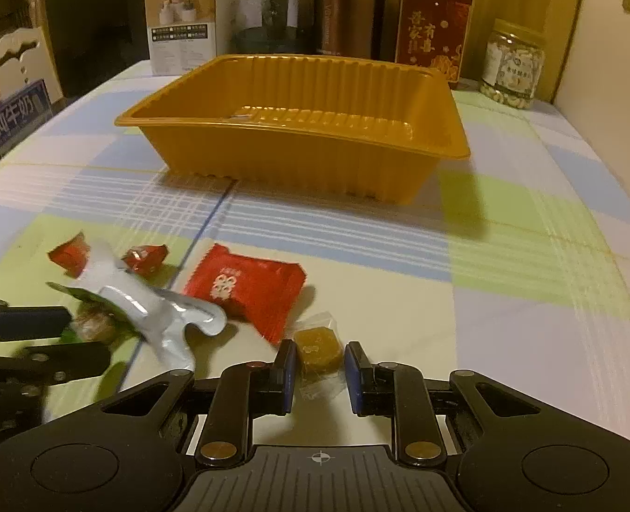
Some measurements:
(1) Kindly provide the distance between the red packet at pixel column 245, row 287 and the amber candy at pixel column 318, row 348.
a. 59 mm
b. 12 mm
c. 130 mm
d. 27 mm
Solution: a
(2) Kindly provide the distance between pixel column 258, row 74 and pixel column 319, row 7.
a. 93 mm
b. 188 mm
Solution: b
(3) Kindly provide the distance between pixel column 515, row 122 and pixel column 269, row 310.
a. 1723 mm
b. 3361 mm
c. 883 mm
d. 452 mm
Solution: d
